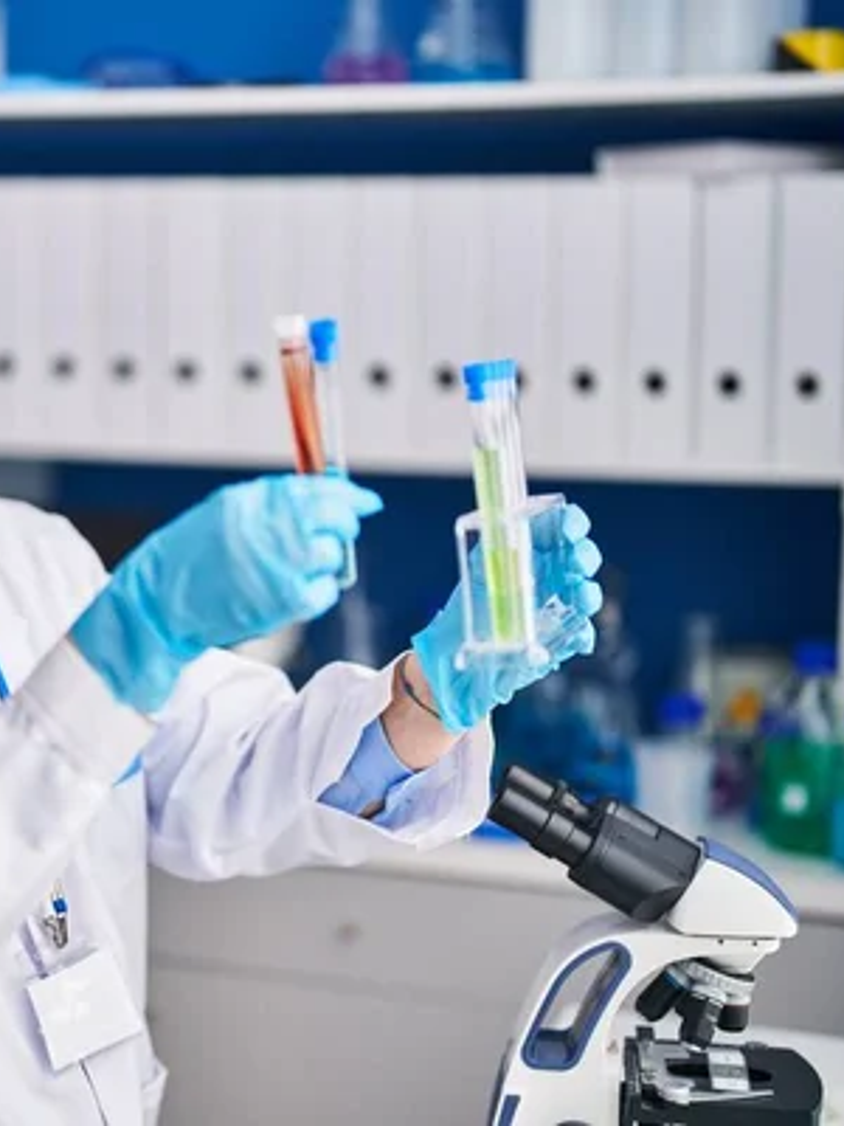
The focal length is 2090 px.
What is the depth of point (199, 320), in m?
2.46
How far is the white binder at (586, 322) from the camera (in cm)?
230.7
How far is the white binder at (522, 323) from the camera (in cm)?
232.6
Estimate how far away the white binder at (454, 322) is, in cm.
235.2
